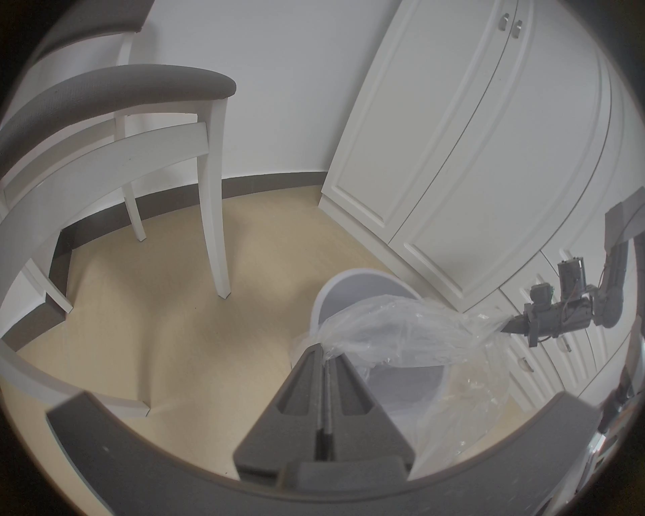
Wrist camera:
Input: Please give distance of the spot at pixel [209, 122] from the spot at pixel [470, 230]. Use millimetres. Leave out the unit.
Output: 664
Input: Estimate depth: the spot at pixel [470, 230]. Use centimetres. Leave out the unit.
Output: 44
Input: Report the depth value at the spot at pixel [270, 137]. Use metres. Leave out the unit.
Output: 0.62
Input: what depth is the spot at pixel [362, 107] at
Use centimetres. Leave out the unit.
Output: 51
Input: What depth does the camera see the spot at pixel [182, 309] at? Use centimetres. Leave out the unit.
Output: 34
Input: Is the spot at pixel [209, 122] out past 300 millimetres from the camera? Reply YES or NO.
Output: NO
